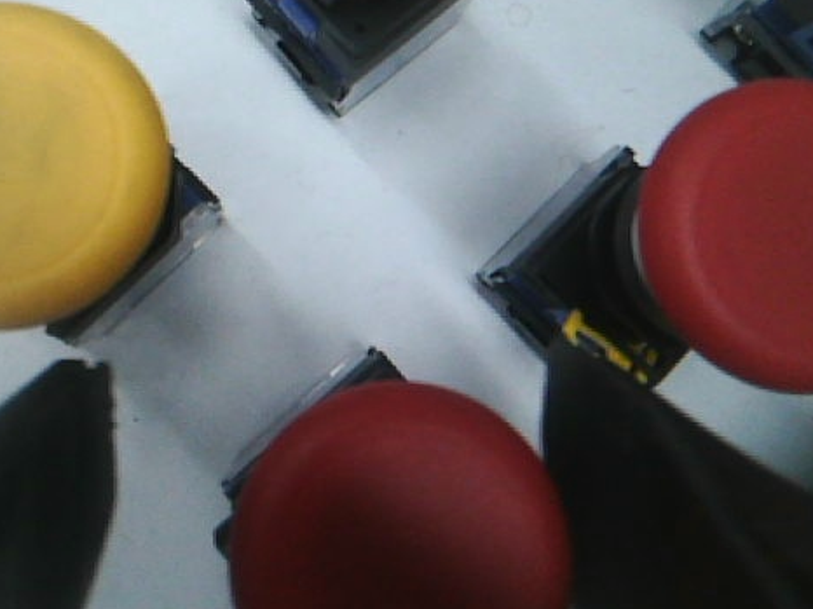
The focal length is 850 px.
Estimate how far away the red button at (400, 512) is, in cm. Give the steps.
True size ≈ 3.7 cm
Edges: (232, 512), (560, 512)
Size in pixels = 560 - 232 = 328 px
Depth = focal length · true size / size in pixels = 850 · 3.7 / 328 = 9.6 cm
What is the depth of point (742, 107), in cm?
10.5
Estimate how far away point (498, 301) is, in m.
0.173
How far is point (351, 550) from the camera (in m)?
0.092
